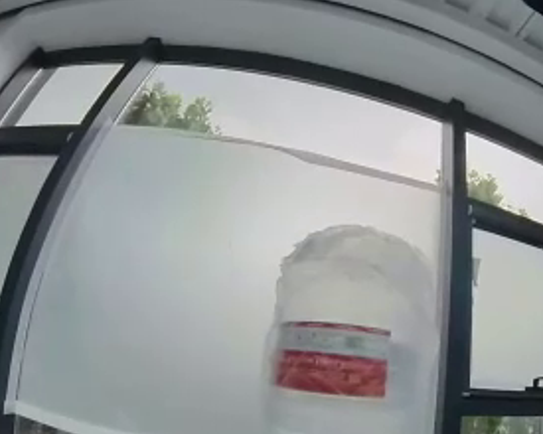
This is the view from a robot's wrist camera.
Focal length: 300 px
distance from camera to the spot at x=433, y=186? 1.24m, roughly.
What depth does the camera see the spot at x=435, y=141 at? Estimated at 1.38m.
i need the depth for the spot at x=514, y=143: 1.34m.
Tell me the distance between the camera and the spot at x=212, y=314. Estimated at 1.03m.
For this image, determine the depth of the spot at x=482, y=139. The camera is 1.37m from the spot at x=482, y=139.
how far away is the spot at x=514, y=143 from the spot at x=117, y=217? I'd say 1.95m.
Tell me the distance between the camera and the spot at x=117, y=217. Somewhere near 1.25m.
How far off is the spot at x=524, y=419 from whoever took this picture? 0.72m or so.
